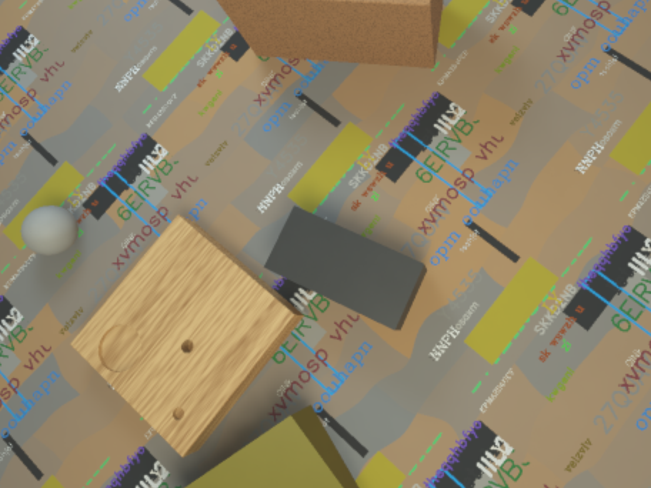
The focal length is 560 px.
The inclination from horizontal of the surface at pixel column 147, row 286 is 0 degrees.
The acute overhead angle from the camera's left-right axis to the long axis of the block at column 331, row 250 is 26 degrees.
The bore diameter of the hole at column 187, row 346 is 10 millimeters.
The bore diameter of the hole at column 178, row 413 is 9 millimeters.
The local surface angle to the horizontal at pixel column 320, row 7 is 90 degrees.
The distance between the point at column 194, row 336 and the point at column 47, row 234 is 154 millimeters.
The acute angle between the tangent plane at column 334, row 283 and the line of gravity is 90 degrees.
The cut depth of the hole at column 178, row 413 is 5 millimeters.
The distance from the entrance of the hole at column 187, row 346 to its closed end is 12 millimeters.
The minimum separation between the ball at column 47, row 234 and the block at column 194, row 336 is 66 millimeters.
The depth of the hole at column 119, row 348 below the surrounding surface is 4 millimeters.
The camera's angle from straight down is 15 degrees.
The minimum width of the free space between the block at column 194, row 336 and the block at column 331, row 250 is 15 millimeters.
